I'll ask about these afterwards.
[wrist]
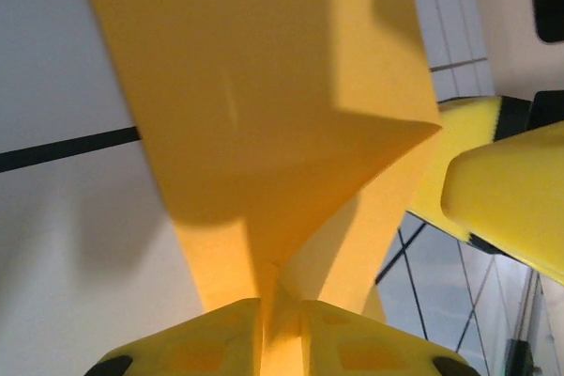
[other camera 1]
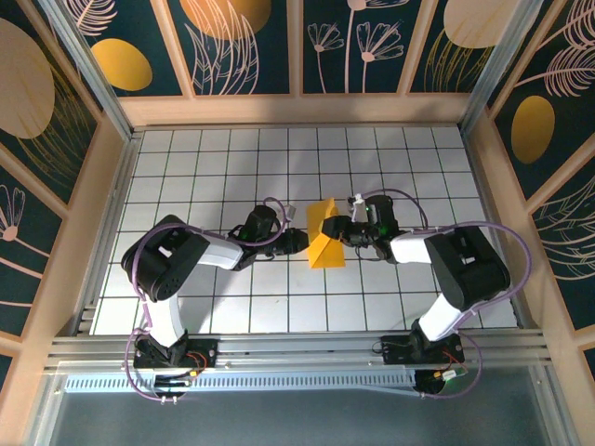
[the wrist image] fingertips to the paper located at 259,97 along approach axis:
3 inches
